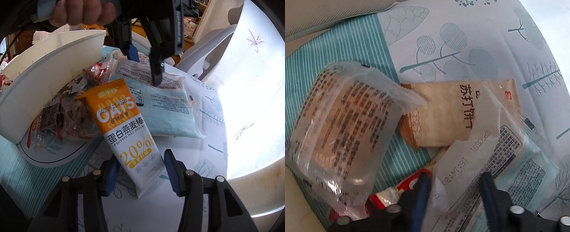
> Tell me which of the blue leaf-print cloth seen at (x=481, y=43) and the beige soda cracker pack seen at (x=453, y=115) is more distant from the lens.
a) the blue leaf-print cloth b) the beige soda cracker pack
a)
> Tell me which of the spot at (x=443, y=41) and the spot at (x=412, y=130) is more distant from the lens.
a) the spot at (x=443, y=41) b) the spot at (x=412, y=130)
a)
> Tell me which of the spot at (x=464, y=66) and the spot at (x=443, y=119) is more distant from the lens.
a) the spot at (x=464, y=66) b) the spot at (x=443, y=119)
a)
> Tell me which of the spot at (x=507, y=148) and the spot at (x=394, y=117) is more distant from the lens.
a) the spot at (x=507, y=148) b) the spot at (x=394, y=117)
b)
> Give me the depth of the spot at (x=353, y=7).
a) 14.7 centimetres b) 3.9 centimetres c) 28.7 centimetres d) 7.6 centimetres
a)
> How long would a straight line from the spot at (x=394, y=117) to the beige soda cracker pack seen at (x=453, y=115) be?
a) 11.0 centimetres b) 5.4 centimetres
b)
